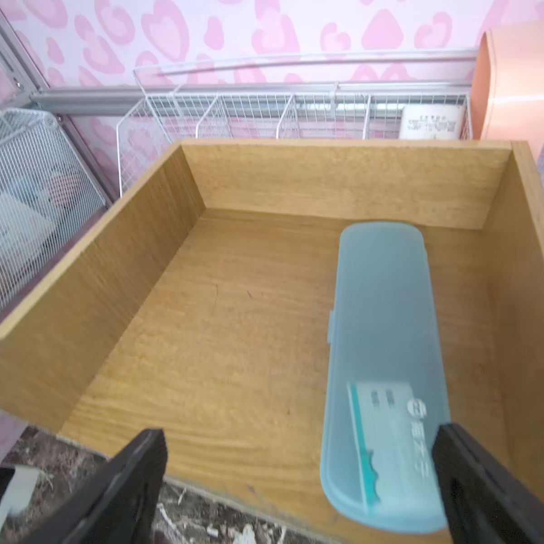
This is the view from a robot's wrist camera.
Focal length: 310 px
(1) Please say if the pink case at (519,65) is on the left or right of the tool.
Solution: right
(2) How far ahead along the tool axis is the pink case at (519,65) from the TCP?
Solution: 21.4 cm
